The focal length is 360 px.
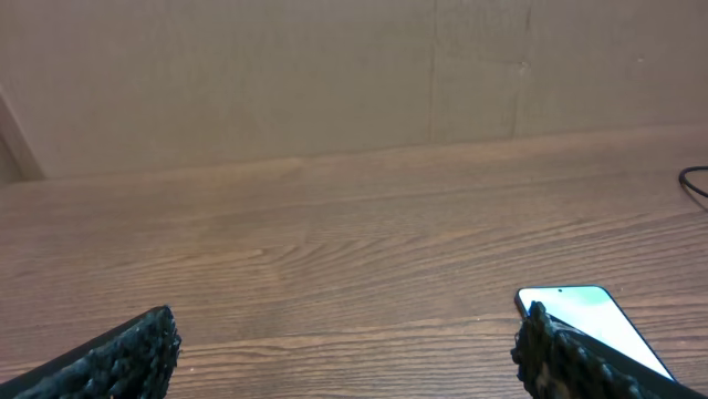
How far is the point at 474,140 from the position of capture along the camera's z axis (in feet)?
2.001

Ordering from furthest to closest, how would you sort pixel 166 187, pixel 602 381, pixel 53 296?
pixel 166 187 → pixel 53 296 → pixel 602 381

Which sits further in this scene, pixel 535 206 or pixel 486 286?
pixel 535 206

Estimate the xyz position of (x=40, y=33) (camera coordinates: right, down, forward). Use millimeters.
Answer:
(-436, -231, 494)

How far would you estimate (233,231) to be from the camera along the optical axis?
1.434 ft

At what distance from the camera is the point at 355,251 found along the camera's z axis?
1.264 feet

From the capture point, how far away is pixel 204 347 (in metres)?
0.293

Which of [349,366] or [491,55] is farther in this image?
[491,55]

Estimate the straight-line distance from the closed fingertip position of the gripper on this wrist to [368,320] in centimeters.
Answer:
21.9

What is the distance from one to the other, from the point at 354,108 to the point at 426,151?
139 millimetres

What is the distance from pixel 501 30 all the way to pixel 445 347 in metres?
0.468

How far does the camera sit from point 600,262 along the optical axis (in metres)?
0.343

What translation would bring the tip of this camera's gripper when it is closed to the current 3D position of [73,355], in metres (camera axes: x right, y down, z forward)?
(-0.051, -0.005, -0.029)

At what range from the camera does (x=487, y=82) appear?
56.4cm

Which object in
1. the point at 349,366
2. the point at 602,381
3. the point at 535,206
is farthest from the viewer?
the point at 535,206

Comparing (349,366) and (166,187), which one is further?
(166,187)

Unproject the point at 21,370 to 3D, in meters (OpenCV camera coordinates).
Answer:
(-0.266, 0.136, 0.286)

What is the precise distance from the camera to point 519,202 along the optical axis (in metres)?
0.444

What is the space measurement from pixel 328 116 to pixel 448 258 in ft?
1.044

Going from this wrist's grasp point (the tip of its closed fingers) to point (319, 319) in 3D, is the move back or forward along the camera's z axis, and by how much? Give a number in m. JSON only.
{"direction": "forward", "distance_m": 0.213}

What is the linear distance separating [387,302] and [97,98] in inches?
21.04

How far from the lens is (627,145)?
0.561 meters

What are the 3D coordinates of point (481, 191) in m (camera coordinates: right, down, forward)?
(0.168, -0.013, 0.474)

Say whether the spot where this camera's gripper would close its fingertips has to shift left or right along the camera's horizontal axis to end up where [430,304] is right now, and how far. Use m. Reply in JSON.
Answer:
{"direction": "right", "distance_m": 0.068}

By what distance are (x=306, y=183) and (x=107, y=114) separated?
0.333m

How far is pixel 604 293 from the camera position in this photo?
0.298 m

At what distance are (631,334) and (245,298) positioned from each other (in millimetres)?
316
